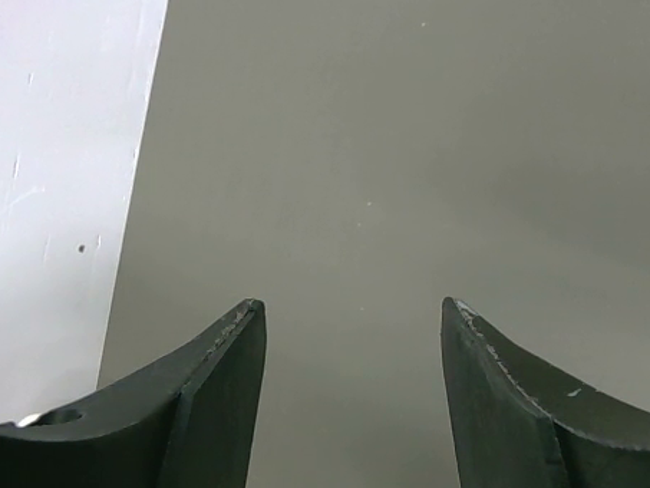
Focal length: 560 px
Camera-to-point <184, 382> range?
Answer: 3.6 inches
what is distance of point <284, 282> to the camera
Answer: 15.3 inches
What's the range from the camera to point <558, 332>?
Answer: 10.7 inches
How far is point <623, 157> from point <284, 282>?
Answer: 8.8 inches
